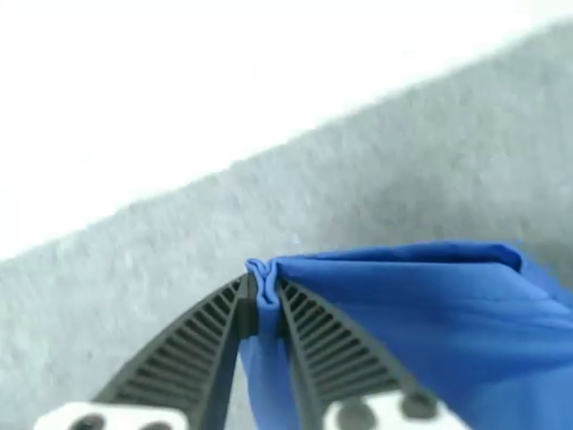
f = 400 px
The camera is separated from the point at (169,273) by 35.6 centimeters.
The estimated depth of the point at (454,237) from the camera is 31.5 centimeters.
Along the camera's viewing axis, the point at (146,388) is 8.3 centimeters out.
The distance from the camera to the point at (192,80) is 44.9 centimeters.
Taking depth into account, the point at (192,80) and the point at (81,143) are 13.9 centimeters apart.
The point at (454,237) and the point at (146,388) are 28.3 centimeters apart.
